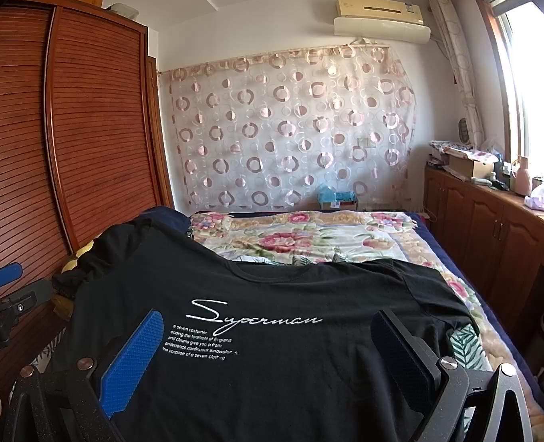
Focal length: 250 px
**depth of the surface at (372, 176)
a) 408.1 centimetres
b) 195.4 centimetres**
b

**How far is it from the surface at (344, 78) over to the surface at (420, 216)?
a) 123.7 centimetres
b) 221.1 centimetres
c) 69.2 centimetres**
a

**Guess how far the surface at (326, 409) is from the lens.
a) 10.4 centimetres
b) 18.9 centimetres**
b

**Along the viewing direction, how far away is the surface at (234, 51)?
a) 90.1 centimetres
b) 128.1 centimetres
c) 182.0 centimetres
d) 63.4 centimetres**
c

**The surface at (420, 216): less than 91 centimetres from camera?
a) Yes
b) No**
b

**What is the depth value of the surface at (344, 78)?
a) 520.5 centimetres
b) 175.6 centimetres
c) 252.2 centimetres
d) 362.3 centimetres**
b

